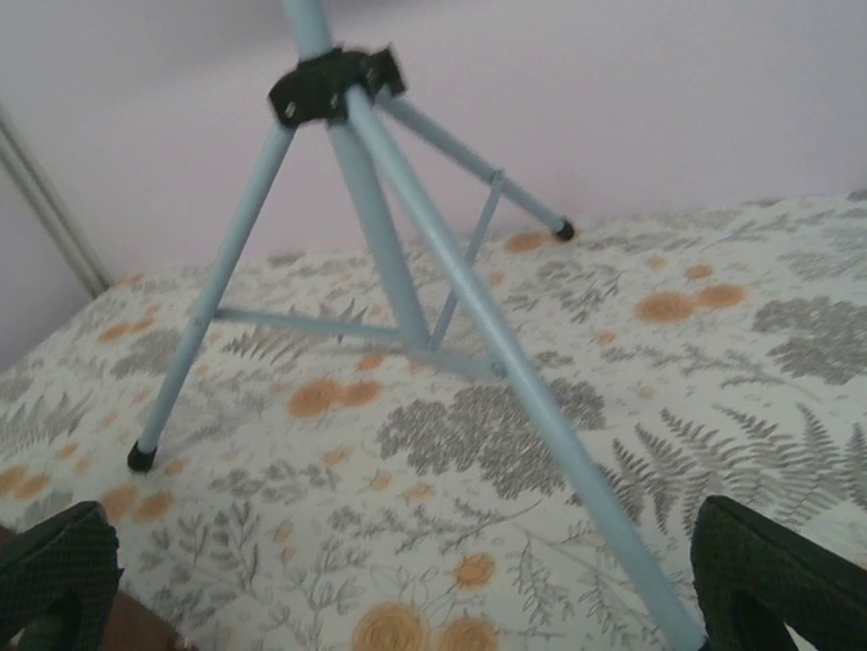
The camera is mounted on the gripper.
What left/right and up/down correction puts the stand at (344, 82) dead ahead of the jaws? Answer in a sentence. Relative to where the gripper currently aims, the stand lies 3.3 cm left and 6.0 cm up.
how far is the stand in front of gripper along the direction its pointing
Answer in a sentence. The forward offset of the stand from the gripper's fingertips along the gripper's pointing direction is 23.1 cm.
